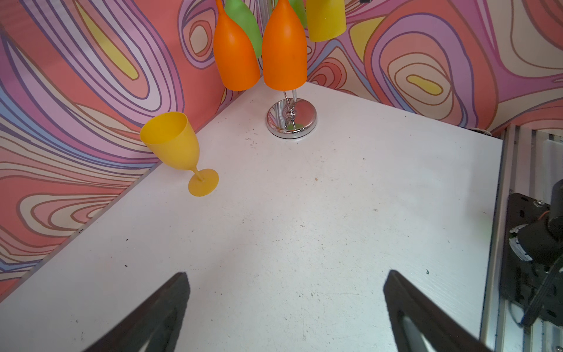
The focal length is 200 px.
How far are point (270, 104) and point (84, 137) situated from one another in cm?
46.0

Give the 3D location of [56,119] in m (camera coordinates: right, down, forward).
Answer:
(-0.439, -0.096, 0.379)

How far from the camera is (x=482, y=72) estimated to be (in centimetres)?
44.9

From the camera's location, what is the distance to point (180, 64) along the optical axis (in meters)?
0.525

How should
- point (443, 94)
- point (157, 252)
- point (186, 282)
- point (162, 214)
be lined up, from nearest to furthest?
1. point (186, 282)
2. point (157, 252)
3. point (162, 214)
4. point (443, 94)

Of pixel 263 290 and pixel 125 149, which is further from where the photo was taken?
pixel 125 149

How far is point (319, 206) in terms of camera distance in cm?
41.6

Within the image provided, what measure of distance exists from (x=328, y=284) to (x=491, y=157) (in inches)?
17.78

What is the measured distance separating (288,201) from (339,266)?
15.4 centimetres

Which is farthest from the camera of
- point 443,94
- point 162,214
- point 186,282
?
point 443,94

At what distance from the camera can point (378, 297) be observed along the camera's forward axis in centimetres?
31.7

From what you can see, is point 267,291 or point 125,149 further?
point 125,149

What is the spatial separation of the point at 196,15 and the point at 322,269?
2.093ft

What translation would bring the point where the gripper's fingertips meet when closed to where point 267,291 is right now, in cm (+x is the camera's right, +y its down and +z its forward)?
(-2.7, 14.0, 24.5)

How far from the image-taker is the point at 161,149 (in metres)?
0.337

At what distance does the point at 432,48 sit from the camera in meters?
0.474

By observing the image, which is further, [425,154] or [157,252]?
[425,154]

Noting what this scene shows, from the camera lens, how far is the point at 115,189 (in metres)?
0.506

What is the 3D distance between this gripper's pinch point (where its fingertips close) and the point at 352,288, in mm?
292

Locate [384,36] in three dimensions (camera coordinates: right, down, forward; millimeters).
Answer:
(266, -335, 516)

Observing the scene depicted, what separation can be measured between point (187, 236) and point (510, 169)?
0.692 metres

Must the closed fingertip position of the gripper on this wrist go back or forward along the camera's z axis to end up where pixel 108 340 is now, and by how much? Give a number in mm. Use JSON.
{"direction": "back", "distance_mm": 36}

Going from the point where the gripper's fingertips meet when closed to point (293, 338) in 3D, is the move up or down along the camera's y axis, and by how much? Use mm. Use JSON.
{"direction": "down", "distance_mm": 186}

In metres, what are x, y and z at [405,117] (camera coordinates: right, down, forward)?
(0.332, -0.141, 0.535)

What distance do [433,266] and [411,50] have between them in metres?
0.479

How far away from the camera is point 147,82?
0.479 meters

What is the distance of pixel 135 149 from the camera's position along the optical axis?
512 millimetres
